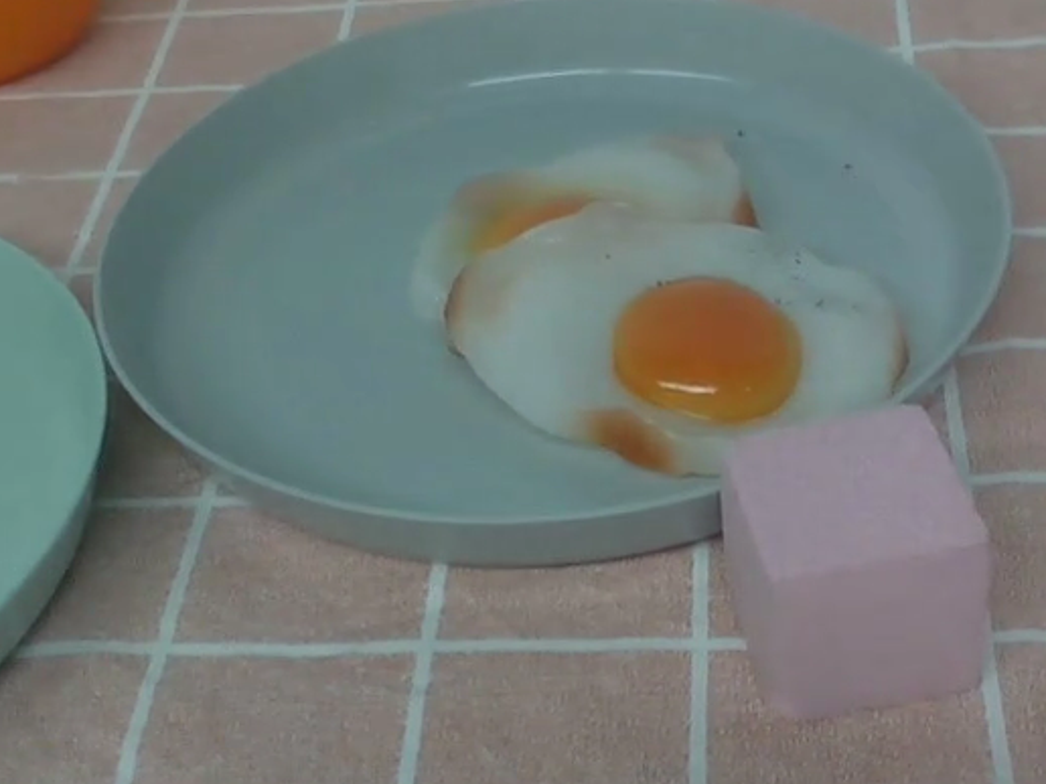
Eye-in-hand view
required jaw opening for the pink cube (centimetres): 4.1
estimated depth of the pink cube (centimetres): 28.1
